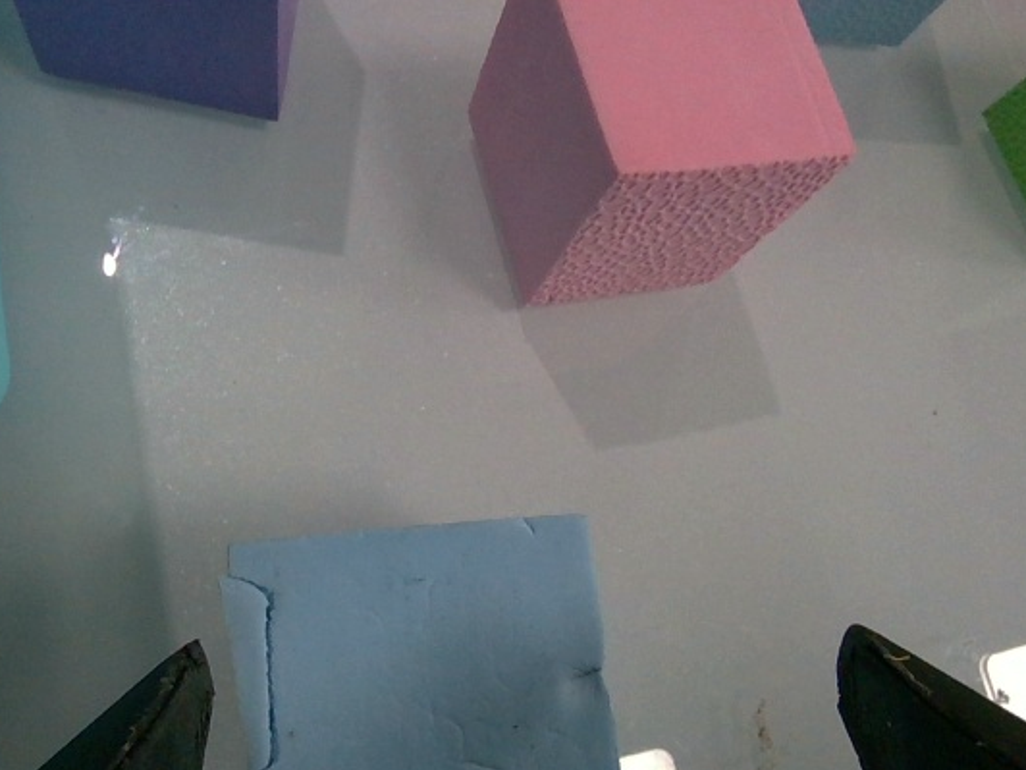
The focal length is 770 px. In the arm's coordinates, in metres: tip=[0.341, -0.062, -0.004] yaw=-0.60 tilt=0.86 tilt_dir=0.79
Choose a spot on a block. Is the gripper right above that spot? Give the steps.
Block: pixel (419, 664)
Where the gripper would land: (468, 646)
Gap right in the picture ≈ -0.008 m
Gap up in the picture ≈ -0.003 m
Picture right, in the arm's axes = (cos(yaw), sin(yaw)) = (cos(-0.60), sin(-0.60)) = (0.825, -0.565)
Picture up, in the arm's axes = (-sin(yaw), cos(yaw)) = (0.565, 0.825)
Move = gap right × picture right + gap up × picture up = -0.008 × (0.825, -0.565) + (-0.003) × (0.565, 0.825) = (-0.008, 0.002) m
Target = tip + move = (0.341, -0.062) + (-0.008, 0.002) = (0.333, -0.060) m
Distance to move = √((-0.008)² + 0.002²) = 0.008 m
Lined up (within 0.02 m)? 0.008 < 0.02, so yes
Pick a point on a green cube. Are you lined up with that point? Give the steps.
Green cube: pixel (1019, 118)
Where the gripper would land: (468, 646)
Gap right in the picture ≈ 0.201 m
Gap up in the picture ≈ 0.181 m
Picture right, in the arm's axes = (cos(yaw), sin(yaw)) = (cos(-0.60), sin(-0.60)) = (0.825, -0.565)
Picture up, in the arm's axes = (-sin(yaw), cos(yaw)) = (0.565, 0.825)
Move = gap right × picture right + gap up × picture up = 0.201 × (0.825, -0.565) + 0.181 × (0.565, 0.825) = (0.268, 0.036) m
Target = tip + move = (0.341, -0.062) + (0.268, 0.036) = (0.609, -0.026) m
Distance to move = √(0.268² + 0.036²) = 0.270 m
Lined up (within 0.02 m)? 0.270 ≥ 0.02, so no
